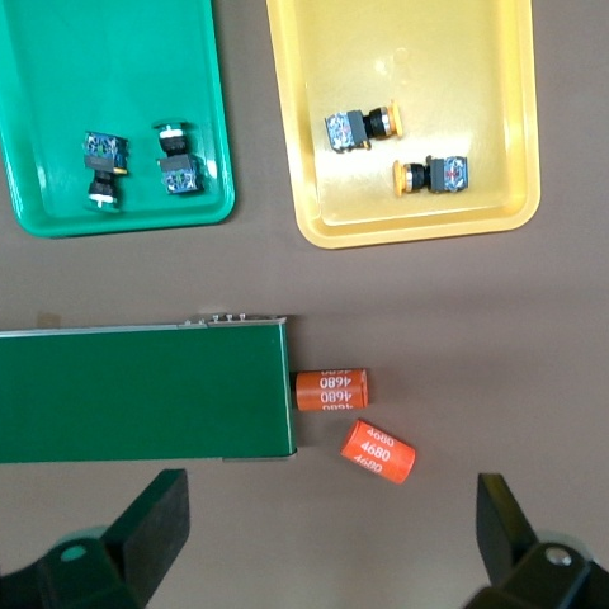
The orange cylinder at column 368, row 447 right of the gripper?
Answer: yes
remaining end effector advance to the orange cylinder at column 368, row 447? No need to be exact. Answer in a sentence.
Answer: Measured along the approach axis, the fingertips are short of the orange cylinder at column 368, row 447 by 39 cm.
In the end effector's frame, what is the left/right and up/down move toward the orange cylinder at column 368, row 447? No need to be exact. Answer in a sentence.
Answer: The alignment correction needed for the orange cylinder at column 368, row 447 in gripper coordinates is 1 cm to the right and 15 cm down.
